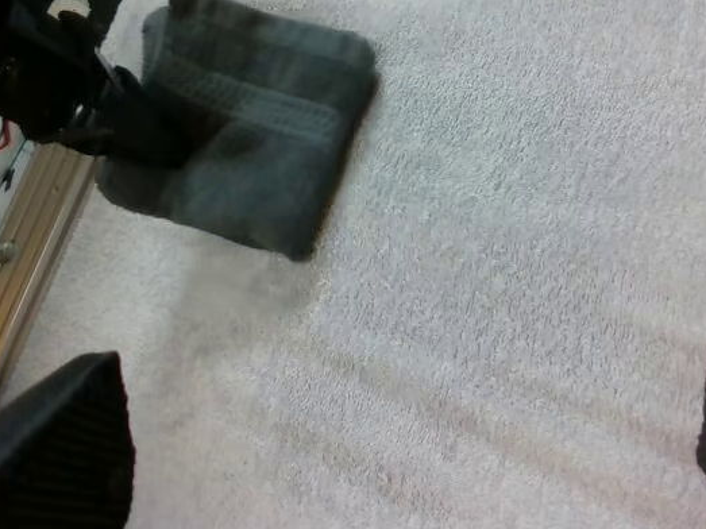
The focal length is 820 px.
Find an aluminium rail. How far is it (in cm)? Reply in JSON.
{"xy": [3, 285], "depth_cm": 65.2}
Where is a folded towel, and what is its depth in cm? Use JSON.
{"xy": [251, 139], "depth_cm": 52.9}
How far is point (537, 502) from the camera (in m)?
0.383
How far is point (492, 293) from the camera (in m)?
0.434
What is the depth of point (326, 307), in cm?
49.2
